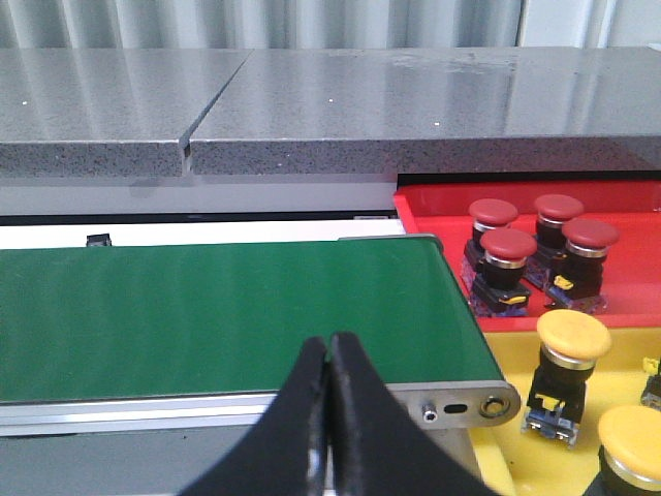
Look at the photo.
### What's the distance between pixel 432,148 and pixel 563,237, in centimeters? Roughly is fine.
Approximately 16 centimetres.

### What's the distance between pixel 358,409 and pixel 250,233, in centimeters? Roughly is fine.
Approximately 47 centimetres.

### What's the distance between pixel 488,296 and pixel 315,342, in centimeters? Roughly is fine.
Approximately 30 centimetres.

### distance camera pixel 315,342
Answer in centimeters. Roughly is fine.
I'd estimate 11 centimetres.

